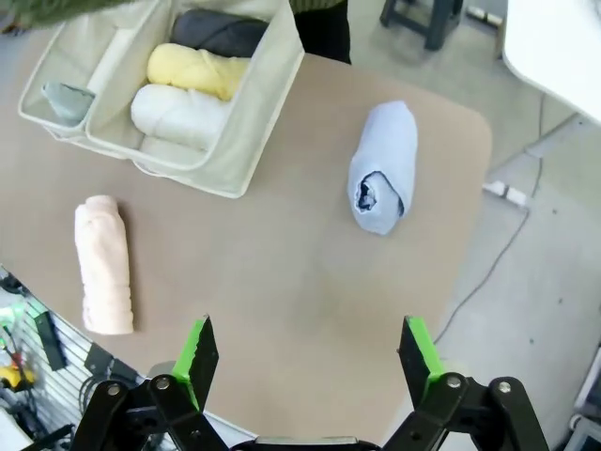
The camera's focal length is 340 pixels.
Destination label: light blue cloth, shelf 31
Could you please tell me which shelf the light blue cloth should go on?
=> It should go on shelf 31.
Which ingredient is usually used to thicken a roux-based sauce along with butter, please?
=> Flour
Find the distance between the white roll at (179, 115) and the camera. Measure in cm. Leave out the unit.
=> 43.2
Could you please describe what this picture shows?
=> A black gripper with green patches is above a brown table holding a light blue roll of cloth, a pale pink roll, and a cream fabric bin with more rolls inside.
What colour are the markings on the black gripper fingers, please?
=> Bright green
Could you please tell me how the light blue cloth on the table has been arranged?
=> Rolled up
